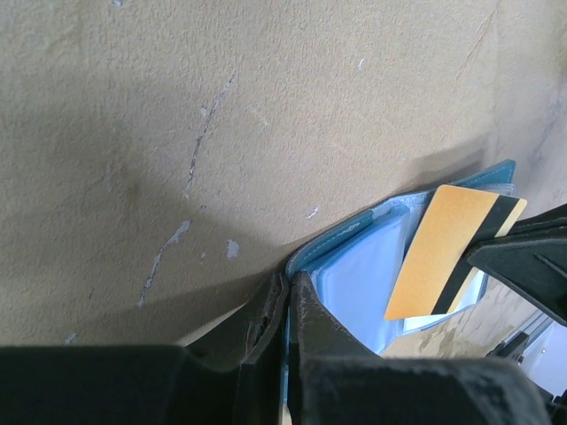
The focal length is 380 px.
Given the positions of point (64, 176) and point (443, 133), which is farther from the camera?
point (443, 133)

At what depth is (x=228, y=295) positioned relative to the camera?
5.50 inches

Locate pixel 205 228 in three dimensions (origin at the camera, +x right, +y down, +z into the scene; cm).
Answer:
(-2.5, 0.5, 12.3)

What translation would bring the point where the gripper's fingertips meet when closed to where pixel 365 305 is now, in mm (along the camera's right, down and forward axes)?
(37, 19, 34)

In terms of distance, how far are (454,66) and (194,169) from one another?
0.442ft

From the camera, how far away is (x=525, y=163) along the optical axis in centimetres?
27.7

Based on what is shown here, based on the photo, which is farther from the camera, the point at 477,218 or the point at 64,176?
the point at 477,218

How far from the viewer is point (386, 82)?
149mm

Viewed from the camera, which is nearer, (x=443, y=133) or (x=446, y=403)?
(x=446, y=403)

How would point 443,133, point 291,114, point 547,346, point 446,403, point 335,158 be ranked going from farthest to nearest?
1. point 547,346
2. point 443,133
3. point 335,158
4. point 291,114
5. point 446,403

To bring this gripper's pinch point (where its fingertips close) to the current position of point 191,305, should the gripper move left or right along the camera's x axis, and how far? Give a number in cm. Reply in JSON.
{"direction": "left", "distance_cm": 3.4}

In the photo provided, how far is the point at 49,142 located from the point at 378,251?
13.3cm

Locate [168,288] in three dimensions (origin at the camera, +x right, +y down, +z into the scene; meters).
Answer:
(-0.036, 0.024, 0.123)

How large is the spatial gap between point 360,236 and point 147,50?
0.360 ft

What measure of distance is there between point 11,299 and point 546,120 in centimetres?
32.8

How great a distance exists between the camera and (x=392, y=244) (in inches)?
7.06

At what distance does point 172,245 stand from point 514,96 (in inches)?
8.70

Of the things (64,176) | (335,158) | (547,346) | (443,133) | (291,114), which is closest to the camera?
(64,176)

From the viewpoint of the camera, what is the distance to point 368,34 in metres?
0.134

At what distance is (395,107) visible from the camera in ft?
0.519

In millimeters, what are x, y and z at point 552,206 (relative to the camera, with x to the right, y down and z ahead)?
(276, -6, 370)

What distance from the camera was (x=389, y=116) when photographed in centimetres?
15.8

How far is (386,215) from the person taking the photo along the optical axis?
0.177m

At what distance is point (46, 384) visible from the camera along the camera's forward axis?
32mm

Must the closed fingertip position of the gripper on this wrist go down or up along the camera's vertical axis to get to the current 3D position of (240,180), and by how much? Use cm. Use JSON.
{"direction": "up", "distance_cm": 3.7}

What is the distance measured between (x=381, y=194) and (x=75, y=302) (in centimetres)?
12.8

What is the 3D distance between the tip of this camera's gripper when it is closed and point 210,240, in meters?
0.038
